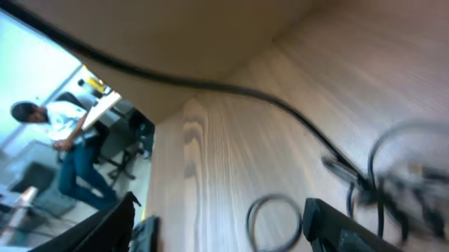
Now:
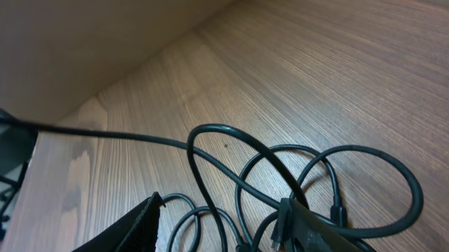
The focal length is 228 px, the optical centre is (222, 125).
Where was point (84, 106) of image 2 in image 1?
[187, 105]
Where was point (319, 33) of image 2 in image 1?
[388, 41]
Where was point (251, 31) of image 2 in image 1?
[325, 41]
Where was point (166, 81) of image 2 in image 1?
[252, 85]
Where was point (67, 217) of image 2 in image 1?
[189, 181]
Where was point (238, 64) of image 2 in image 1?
[314, 70]
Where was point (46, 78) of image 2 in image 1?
[164, 85]
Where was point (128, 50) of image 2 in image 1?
[220, 60]
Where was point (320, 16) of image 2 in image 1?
[391, 25]
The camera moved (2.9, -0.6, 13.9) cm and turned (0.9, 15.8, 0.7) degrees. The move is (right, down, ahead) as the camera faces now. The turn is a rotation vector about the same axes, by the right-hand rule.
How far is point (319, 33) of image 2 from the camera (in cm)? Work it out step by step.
Same point in image 1: (388, 41)
Lens distortion: small
With the camera's turn undone = (388, 41) rotated by (-0.9, -15.8, -0.7) degrees = (305, 55)
Shift in y = 55 - 33 = 22 px
Pixels from centre = 55 - 125 = -70 px
Depth = (focal length * move down - pixels from centre * move ahead) / shift = (228 * (-0.6) - (-70) * 13.9) / 22 = (-136.8 - (-973)) / 22 = 836.2 / 22 = 38.0 cm
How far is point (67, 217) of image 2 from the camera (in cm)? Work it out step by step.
Same point in image 1: (189, 181)
Lens distortion: small
With the camera's turn undone = (189, 181) rotated by (-0.9, -15.8, -0.7) degrees = (121, 191)
Shift in x = 121 - 67 = 54 px
Pixels from centre = 121 - 222 = -101 px
Depth = (focal length * move right - pixels from centre * move ahead) / shift = (228 * 2.9 - (-101) * 13.9) / 54 = (661.2 - (-1403.9)) / 54 = 2065.1 / 54 = 38.2 cm
